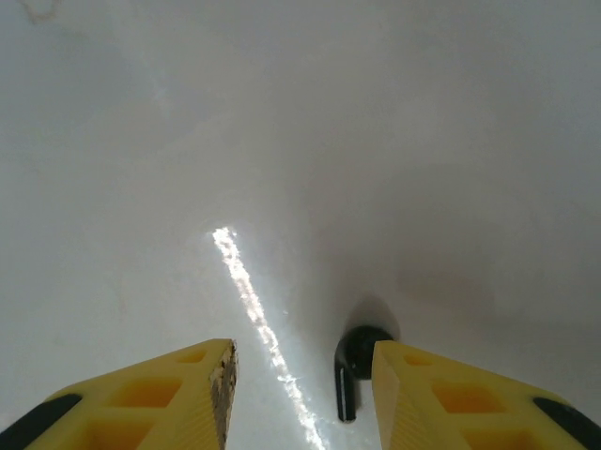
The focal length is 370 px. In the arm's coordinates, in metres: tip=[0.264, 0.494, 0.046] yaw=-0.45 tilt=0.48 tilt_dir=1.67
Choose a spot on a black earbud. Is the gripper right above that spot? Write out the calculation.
Black earbud: pixel (353, 356)
Going straight down, the gripper lands at: (324, 325)
Offset right in the image ≈ 0.011 m
Offset up in the image ≈ -0.006 m
Image right, in the arm's axes = (cos(yaw), sin(yaw)) = (cos(-0.45), sin(-0.45)) = (0.900, -0.435)
Image up, in the arm's axes = (-sin(yaw), cos(yaw)) = (0.435, 0.900)
Move = offset right × image right + offset up × image up = 0.011 × (0.900, -0.435) + (-0.006) × (0.435, 0.900) = (0.007, -0.010) m
Target = tip + move = (0.264, 0.494) + (0.007, -0.010) = (0.271, 0.484) m
Length of the move = √(0.007² + (-0.010)²) = 0.012 m
Lined up (within 0.02 m)? 0.012 < 0.02, so yes
